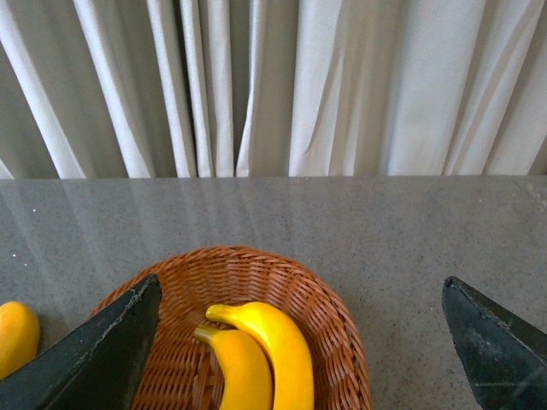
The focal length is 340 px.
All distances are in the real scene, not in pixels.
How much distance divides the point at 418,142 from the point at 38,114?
669mm

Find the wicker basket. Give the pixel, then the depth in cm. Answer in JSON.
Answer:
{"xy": [333, 325], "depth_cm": 29.6}

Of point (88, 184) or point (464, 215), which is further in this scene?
point (88, 184)

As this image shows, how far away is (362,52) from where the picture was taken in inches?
20.39

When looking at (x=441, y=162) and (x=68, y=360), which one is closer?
(x=68, y=360)

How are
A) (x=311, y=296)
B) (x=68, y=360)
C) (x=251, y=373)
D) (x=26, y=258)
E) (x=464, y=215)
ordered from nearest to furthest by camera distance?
(x=68, y=360) → (x=251, y=373) → (x=311, y=296) → (x=26, y=258) → (x=464, y=215)

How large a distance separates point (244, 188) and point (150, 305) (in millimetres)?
532

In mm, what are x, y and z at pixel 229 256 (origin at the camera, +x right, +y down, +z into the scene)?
(-48, 51, 366)

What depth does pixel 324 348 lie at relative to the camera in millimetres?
296

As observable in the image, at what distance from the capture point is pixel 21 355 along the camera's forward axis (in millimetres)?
314

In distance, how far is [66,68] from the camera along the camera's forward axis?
0.583 m

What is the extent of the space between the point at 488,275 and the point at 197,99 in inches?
19.59

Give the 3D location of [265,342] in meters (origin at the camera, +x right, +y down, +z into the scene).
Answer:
(-0.007, 0.117, 0.299)

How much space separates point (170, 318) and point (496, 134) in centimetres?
58.9

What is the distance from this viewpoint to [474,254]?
17.89 inches

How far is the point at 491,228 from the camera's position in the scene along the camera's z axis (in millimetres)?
502

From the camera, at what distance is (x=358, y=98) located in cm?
55.9

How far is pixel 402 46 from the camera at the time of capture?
0.524 metres
